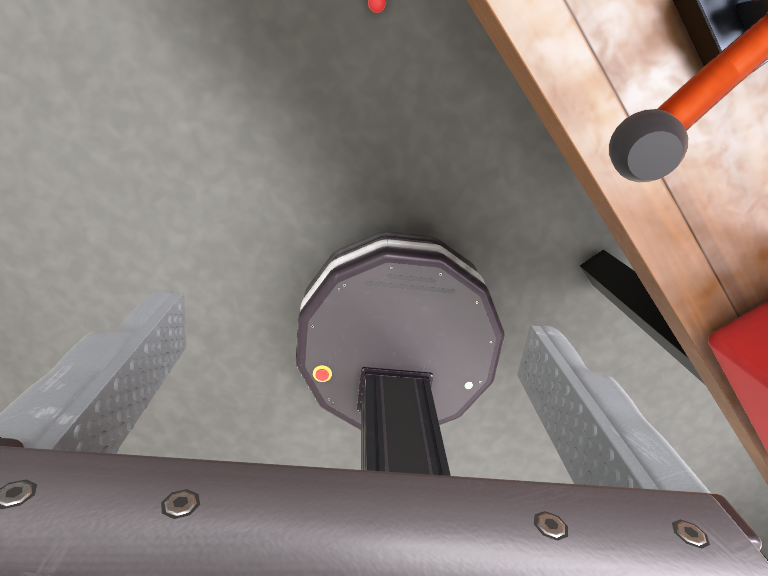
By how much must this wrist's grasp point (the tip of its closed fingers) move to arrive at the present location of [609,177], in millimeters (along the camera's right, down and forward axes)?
(249, -134, 366)

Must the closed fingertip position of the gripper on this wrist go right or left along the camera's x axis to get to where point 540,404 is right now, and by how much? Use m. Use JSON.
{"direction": "right", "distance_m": 0.055}

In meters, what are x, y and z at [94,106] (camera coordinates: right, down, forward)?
(-0.713, -0.447, 1.218)

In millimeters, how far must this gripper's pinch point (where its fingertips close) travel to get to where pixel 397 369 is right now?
1093

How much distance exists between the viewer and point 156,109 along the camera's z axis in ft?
4.022

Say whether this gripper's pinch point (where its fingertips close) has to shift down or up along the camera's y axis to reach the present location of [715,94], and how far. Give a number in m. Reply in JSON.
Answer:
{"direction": "up", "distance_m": 0.161}

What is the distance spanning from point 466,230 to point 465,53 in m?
0.447

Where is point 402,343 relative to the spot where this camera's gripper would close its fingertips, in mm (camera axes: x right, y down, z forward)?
(54, 120, 1049)

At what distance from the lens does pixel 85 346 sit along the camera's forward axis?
0.119m

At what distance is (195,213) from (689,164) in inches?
45.61

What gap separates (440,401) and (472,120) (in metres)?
0.728

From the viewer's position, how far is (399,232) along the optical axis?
127.5 centimetres

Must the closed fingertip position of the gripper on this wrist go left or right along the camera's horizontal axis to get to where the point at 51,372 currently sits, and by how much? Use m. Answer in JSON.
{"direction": "left", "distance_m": 0.065}

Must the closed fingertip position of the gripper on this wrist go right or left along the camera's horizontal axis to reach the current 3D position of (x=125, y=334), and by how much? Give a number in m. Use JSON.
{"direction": "left", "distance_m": 0.057}

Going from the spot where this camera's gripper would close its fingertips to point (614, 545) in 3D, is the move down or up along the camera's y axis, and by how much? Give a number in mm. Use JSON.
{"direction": "down", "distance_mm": 19}

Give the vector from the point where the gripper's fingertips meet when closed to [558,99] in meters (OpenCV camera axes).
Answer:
(0.183, -0.205, 0.333)

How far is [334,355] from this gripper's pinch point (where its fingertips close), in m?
1.071

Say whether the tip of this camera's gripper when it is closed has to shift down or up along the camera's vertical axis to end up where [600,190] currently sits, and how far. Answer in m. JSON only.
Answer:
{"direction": "up", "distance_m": 0.121}

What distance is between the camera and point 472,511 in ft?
0.229

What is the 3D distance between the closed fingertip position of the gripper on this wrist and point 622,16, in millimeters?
473
